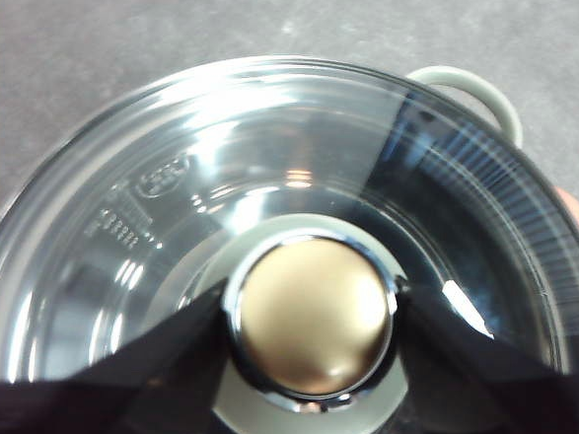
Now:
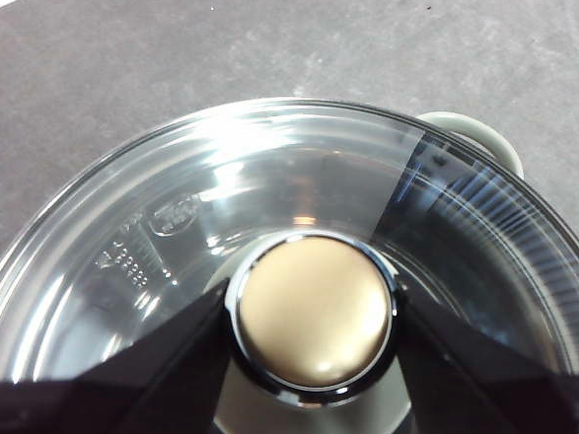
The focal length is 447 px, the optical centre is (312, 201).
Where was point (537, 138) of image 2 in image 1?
[534, 83]
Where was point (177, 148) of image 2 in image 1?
[159, 111]
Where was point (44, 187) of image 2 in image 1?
[22, 135]
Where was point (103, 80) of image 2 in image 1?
[74, 13]
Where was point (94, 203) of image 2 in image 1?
[75, 173]
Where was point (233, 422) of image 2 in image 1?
[229, 415]
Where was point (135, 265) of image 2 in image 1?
[125, 228]
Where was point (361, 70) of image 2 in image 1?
[355, 4]
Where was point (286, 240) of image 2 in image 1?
[280, 245]
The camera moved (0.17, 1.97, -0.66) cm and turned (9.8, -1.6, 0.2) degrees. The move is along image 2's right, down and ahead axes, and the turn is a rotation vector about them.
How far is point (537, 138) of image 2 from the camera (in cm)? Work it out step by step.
Match in image 1: (534, 83)
Lens distortion: small
With the camera's turn undone = (534, 83) rotated by (-9.8, 1.6, -0.2) degrees = (543, 160)
Parallax in y = 160 - 138 = 22 px
Pixels from centre = 160 - 201 = -41 px
Depth = (focal length * move down - pixels from centre * move ahead) / parallax = (447 * 1.97 - (-41) * (-0.66)) / 22 = (880.59 - 27.06) / 22 = 853.53 / 22 = 38.8 cm
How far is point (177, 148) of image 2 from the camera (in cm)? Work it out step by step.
Match in image 1: (159, 111)
Lens distortion: small
With the camera's turn undone = (159, 111) rotated by (-9.8, 1.6, -0.2) degrees = (175, 190)
Parallax in y = 190 - 148 = 42 px
Pixels from centre = 190 - 201 = -11 px
Depth = (focal length * move down - pixels from centre * move ahead) / parallax = (447 * 1.97 - (-11) * (-0.66)) / 42 = (880.59 - 7.26) / 42 = 873.33 / 42 = 20.8 cm
